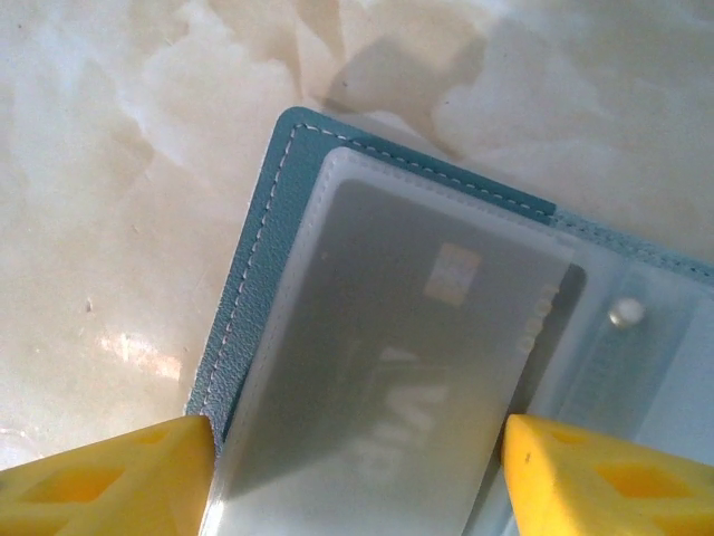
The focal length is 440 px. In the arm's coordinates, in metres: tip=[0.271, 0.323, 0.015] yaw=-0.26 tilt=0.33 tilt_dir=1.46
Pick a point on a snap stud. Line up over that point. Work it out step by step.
Snap stud: at (627, 314)
Spot straight below the gripper: (360, 437)
Offset right in the picture ≈ 0.057 m
Offset up in the picture ≈ 0.027 m
Picture right, in the arm's axes = (cos(yaw), sin(yaw)) = (cos(-0.26), sin(-0.26)) = (0.966, -0.257)
Picture up, in the arm's axes = (-sin(yaw), cos(yaw)) = (0.257, 0.966)
Move = offset right * picture right + offset up * picture up = 0.057 * (0.966, -0.257) + 0.027 * (0.257, 0.966) = (0.062, 0.011) m
Goal = tip + move = (0.271, 0.323) + (0.062, 0.011) = (0.333, 0.334) m
Length of the move = sqrt(0.062^2 + 0.011^2) = 0.063 m
Lined up to begin with (within 0.02 m)? 0.063 >= 0.02, so no
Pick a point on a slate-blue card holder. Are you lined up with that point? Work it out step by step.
Slate-blue card holder: at (259, 262)
Spot straight below the gripper: (360, 437)
Offset right in the picture ≈ -0.021 m
Offset up in the picture ≈ 0.038 m
Picture right, in the arm's axes = (cos(yaw), sin(yaw)) = (cos(-0.26), sin(-0.26)) = (0.966, -0.257)
Picture up, in the arm's axes = (-sin(yaw), cos(yaw)) = (0.257, 0.966)
Move = offset right * picture right + offset up * picture up = -0.021 * (0.966, -0.257) + 0.038 * (0.257, 0.966) = (-0.011, 0.042) m
Goal = tip + move = (0.271, 0.323) + (-0.011, 0.042) = (0.260, 0.365) m
Length of the move = sqrt((-0.011)^2 + 0.042^2) = 0.043 m
Lined up (within 0.02 m)? 0.043 >= 0.02, so no
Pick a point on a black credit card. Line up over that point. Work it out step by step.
Black credit card: at (413, 335)
Spot straight below the gripper: (360, 437)
Offset right in the picture ≈ 0.011 m
Offset up in the picture ≈ 0.022 m
Picture right, in the arm's axes = (cos(yaw), sin(yaw)) = (cos(-0.26), sin(-0.26)) = (0.966, -0.257)
Picture up, in the arm's axes = (-sin(yaw), cos(yaw)) = (0.257, 0.966)
Move = offset right * picture right + offset up * picture up = 0.011 * (0.966, -0.257) + 0.022 * (0.257, 0.966) = (0.016, 0.018) m
Goal = tip + move = (0.271, 0.323) + (0.016, 0.018) = (0.287, 0.341) m
Length of the move = sqrt(0.016^2 + 0.018^2) = 0.024 m
Lined up to begin with (within 0.02 m)? 0.024 >= 0.02, so no
